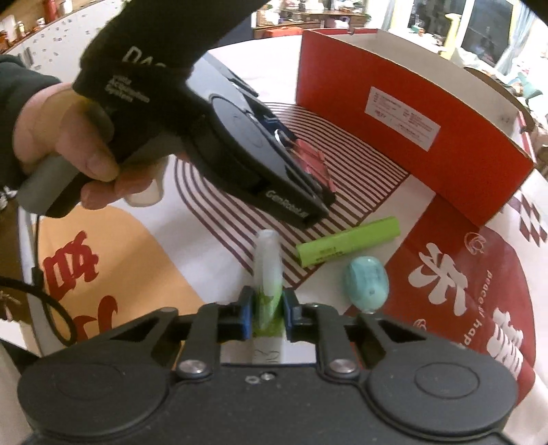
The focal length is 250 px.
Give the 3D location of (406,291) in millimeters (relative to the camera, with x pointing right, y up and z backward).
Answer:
(101, -42, -165)

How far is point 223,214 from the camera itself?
20.1 cm

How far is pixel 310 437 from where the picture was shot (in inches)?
1.41

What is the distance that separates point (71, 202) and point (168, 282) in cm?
8.7

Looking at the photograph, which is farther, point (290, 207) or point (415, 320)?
point (415, 320)

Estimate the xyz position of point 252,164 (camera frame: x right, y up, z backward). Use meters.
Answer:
(-0.006, 0.027, -0.095)

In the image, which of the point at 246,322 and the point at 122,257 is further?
the point at 122,257

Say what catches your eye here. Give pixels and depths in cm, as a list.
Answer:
- teal eraser (365,283): 15.3 cm
- glue pen (268,273): 13.5 cm
- green marker (348,245): 17.0 cm

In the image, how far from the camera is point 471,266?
7.05 inches

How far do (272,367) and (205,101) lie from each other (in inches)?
3.52

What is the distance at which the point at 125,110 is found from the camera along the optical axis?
7.4 centimetres

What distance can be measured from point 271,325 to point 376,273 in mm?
80

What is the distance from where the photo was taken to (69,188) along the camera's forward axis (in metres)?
0.113

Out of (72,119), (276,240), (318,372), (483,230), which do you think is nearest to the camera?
(318,372)

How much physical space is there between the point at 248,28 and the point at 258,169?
2.565 meters

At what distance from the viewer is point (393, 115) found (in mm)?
211

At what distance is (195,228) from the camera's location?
0.193m

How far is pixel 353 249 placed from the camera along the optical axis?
0.171 m
